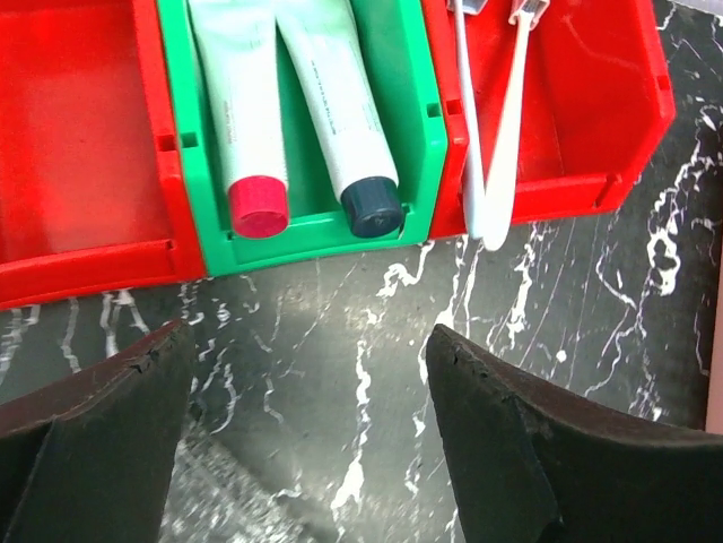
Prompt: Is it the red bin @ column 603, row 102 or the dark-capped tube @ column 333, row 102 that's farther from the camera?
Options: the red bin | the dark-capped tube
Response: the red bin

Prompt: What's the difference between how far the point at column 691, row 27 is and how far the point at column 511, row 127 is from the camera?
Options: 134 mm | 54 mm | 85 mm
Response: 85 mm

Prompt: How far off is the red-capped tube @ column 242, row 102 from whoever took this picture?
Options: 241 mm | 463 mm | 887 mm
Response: 241 mm

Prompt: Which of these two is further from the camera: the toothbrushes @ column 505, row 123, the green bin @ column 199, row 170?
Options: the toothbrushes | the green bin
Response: the toothbrushes

